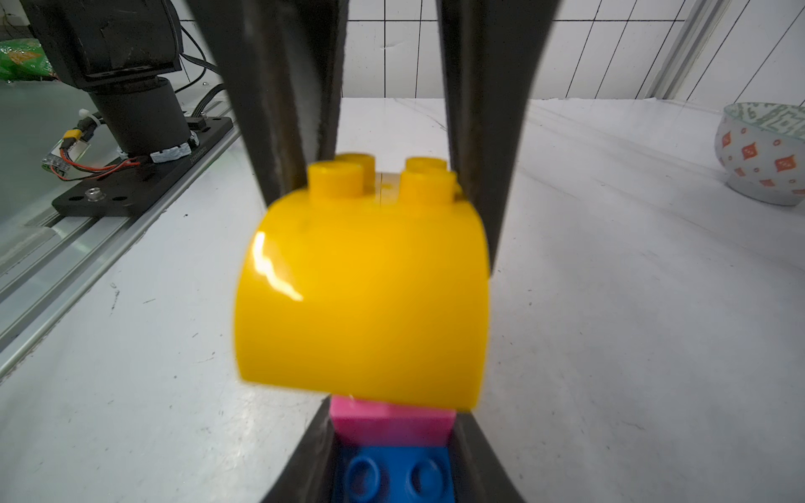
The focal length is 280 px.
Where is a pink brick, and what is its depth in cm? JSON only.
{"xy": [370, 423], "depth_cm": 6.8}
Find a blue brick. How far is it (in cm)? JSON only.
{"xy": [378, 474], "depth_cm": 7.1}
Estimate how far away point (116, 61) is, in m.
0.216
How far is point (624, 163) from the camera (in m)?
0.308
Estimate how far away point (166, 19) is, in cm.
23.0
